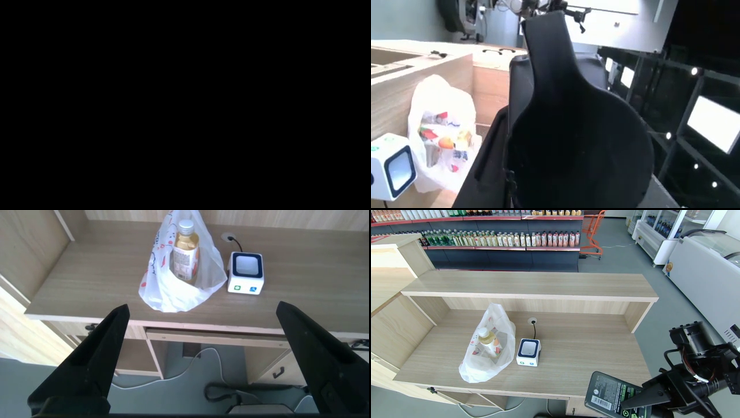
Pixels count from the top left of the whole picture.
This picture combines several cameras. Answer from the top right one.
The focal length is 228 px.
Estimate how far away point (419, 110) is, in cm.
53.0
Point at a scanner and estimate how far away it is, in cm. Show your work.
Pixel: (386, 174)
Endpoints: (380, 136), (391, 200)
Apparent size = √((391 − 380)² + (200 − 136)²) = 65 px
True size ≈ 13.4 cm
Depth = focal length × true size / apparent size = 228 × 13.4 / 65 = 47.0 cm
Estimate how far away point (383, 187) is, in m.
0.442
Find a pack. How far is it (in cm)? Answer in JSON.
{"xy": [445, 142], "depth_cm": 61.2}
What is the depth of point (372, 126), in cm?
45.8
